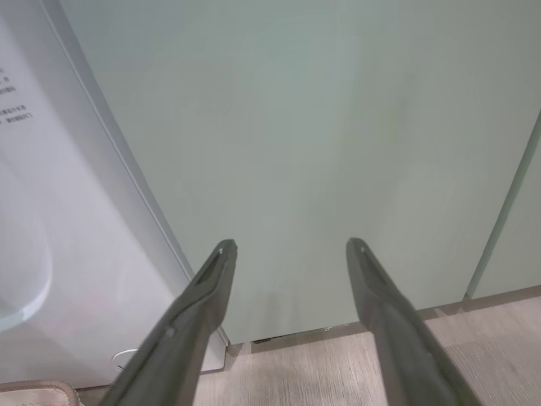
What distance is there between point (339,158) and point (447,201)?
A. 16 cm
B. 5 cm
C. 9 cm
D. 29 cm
A

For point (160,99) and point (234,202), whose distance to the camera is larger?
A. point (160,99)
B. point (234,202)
B

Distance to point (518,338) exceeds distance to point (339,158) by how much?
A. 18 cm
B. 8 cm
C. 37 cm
A

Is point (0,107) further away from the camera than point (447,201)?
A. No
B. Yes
A

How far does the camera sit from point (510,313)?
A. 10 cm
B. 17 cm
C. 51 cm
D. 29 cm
C

